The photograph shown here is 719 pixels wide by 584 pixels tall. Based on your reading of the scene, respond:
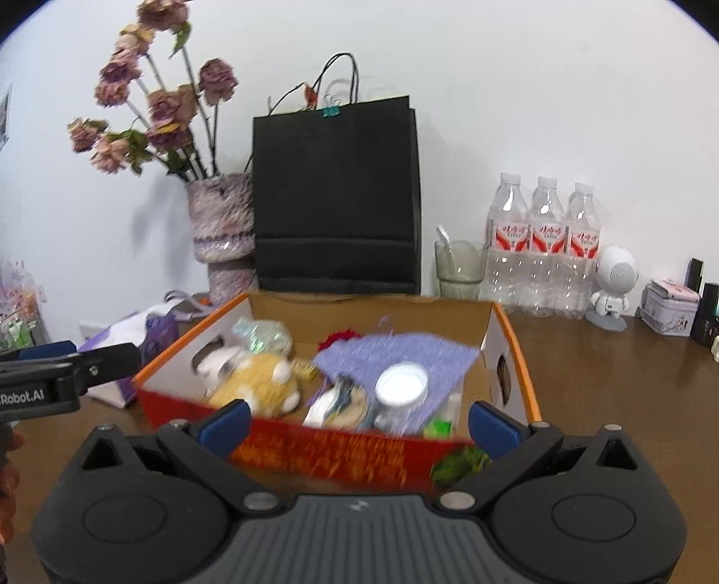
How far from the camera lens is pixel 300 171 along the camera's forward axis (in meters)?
0.448

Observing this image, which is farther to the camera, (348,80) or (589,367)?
(348,80)

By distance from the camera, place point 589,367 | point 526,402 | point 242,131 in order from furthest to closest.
point 242,131 > point 589,367 > point 526,402

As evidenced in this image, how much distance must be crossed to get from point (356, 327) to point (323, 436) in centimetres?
22.9

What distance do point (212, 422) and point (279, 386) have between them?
0.194 metres

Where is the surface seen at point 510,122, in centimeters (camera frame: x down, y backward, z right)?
(-32.2, -42.3, 23.9)

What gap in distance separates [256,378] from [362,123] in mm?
354

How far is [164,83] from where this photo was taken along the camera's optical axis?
0.510m

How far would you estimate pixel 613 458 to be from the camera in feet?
0.222

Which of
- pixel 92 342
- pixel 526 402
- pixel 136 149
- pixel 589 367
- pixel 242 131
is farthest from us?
pixel 242 131

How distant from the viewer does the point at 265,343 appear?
1.214 feet

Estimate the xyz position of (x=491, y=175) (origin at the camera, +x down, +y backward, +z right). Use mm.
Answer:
(-240, -472, 212)

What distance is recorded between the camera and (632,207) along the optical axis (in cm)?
41.2

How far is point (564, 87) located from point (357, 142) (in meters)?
0.365

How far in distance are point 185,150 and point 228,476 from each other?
0.554 m

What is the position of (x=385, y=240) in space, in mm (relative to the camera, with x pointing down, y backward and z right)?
(-115, -448, 34)

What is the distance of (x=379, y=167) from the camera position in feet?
1.347

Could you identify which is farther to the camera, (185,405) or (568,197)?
(568,197)

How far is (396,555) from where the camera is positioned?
0.139 feet

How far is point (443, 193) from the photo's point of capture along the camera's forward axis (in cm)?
50.8

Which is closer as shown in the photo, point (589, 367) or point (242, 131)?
point (589, 367)

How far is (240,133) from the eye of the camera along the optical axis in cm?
53.8

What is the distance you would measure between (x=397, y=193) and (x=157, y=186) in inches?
23.52
